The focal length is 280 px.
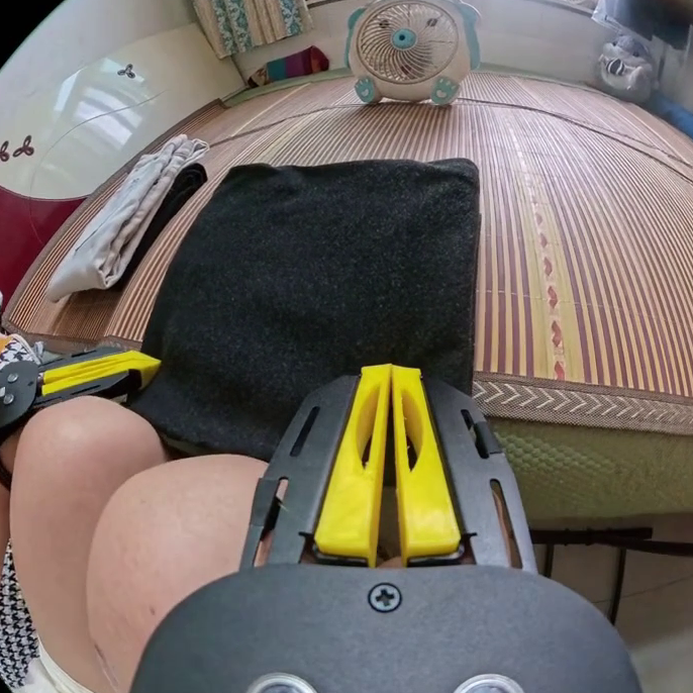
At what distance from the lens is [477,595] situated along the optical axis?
0.118 ft

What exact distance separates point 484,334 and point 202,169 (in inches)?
27.68

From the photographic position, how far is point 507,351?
0.728 feet

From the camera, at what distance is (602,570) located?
1.316 ft

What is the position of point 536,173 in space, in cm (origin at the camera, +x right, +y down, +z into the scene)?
(27.9, -28.3, 33.5)

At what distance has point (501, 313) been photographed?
0.789ft

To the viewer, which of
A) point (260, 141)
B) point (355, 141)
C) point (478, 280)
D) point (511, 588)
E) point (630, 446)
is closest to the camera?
point (511, 588)

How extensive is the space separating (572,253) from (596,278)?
4.3 centimetres

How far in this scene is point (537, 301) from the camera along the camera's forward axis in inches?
9.29

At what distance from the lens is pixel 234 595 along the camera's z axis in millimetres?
42

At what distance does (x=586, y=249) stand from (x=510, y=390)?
0.701ft

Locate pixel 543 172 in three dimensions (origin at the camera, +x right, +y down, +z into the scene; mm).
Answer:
(293, -289, 334)

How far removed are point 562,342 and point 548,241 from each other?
138 millimetres

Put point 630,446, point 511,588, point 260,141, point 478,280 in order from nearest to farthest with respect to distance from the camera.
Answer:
1. point 511,588
2. point 630,446
3. point 478,280
4. point 260,141

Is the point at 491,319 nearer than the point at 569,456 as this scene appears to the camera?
No

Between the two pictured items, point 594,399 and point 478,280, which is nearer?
point 594,399

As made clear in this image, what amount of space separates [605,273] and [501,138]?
14.46 inches

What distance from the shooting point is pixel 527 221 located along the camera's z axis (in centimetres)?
28.9

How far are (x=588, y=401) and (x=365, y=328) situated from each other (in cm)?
20.2

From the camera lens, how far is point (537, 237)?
27.3 centimetres

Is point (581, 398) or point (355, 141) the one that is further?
point (355, 141)

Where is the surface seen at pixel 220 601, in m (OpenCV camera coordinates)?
(-0.029, 0.050, 0.040)

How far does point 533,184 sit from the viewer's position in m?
0.323
